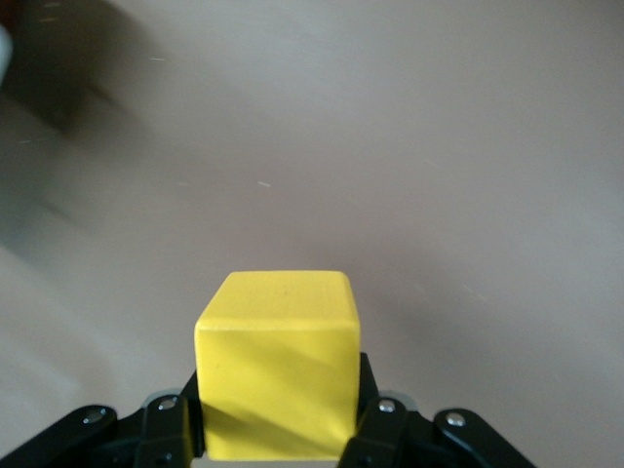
the point at (x=284, y=153) or the bright yellow block farther away: the point at (x=284, y=153)
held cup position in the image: held cup not found
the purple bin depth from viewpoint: purple bin not found
